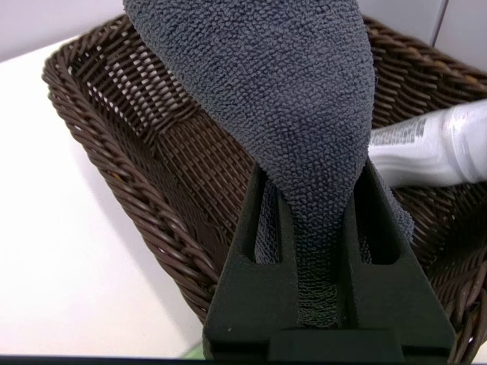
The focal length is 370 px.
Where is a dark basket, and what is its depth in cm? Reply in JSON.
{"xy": [132, 195], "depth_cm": 17.0}
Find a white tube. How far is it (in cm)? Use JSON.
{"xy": [467, 137], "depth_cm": 17.6}
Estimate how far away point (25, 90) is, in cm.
40.7
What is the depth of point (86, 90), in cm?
24.9
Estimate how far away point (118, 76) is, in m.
0.279
